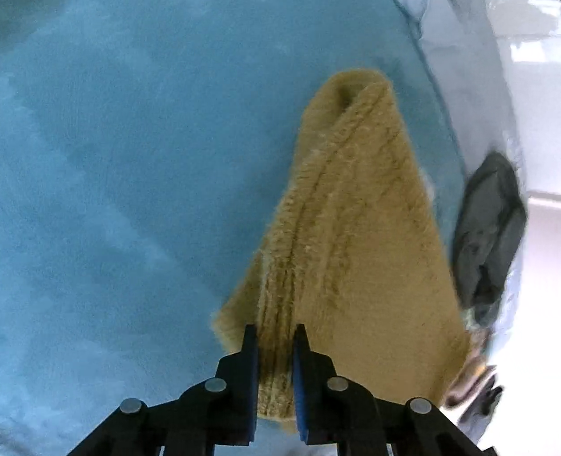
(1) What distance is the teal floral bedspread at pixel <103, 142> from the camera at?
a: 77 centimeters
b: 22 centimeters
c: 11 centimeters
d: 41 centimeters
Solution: c
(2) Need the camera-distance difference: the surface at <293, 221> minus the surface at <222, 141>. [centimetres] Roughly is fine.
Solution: -2 centimeters.
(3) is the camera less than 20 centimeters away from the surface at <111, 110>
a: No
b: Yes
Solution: b
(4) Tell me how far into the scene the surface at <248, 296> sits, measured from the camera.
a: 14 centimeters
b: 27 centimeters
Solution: a
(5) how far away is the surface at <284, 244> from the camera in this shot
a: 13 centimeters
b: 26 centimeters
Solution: a
